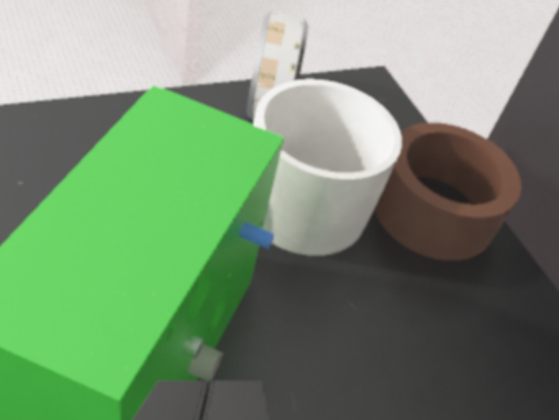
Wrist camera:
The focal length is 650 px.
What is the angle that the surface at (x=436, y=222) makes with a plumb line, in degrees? 0°
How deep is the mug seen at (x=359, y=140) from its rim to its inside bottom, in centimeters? 7.3 cm
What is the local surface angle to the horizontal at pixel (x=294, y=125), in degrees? 88°
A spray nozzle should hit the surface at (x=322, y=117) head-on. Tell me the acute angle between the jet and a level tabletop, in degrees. 1°
